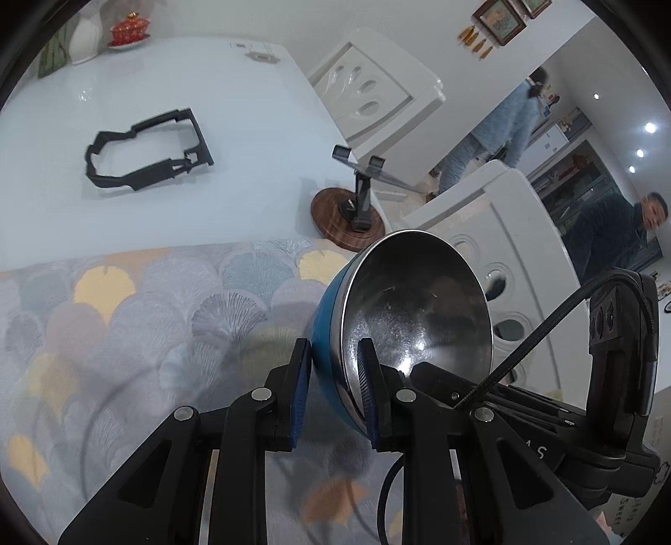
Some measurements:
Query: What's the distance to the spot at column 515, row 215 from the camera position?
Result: 259 mm
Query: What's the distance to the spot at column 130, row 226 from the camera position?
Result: 172 mm
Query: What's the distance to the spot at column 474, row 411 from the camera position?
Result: 66 mm
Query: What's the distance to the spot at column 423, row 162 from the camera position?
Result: 1281 mm
